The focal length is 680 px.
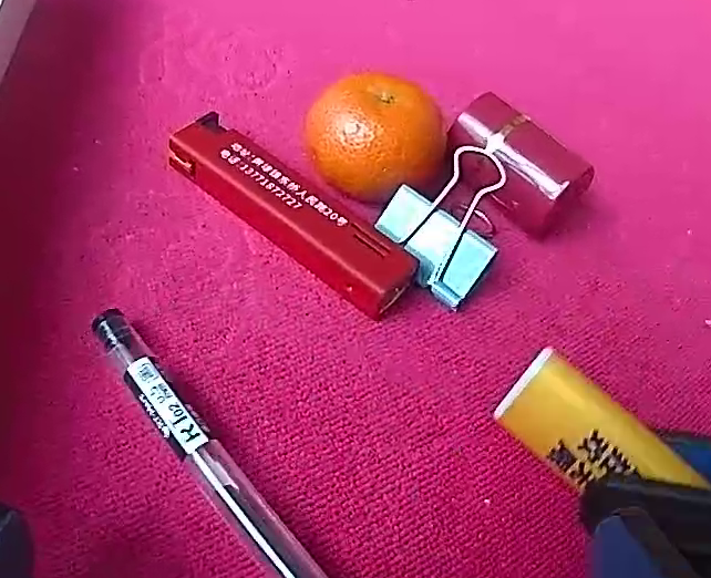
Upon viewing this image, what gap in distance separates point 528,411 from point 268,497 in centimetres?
5.7

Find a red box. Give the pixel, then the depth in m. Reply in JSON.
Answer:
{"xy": [292, 215], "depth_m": 0.171}

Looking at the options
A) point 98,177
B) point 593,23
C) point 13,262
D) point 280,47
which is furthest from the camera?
point 593,23

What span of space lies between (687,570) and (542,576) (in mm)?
57

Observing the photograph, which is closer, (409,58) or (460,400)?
(460,400)

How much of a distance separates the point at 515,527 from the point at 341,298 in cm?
7.1

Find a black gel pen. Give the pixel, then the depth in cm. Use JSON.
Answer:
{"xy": [287, 547], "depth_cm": 12.4}

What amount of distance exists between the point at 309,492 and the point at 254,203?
0.248 ft

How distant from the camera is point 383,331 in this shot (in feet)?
0.554

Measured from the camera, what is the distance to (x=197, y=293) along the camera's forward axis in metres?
0.164

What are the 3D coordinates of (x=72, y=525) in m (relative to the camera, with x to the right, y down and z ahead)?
(-0.056, 0.047, 0.121)

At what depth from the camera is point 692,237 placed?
8.84 inches

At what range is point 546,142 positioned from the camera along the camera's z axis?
0.193m

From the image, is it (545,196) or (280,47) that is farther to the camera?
(280,47)

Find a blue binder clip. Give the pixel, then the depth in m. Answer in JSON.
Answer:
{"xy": [442, 248], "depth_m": 0.177}

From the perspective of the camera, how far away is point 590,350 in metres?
0.180

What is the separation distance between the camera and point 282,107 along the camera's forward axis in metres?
0.218

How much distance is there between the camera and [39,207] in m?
0.170

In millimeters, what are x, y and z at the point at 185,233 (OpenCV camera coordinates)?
(-45, -15, 176)

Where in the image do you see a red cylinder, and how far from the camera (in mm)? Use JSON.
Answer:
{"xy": [525, 165], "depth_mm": 188}

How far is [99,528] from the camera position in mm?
122
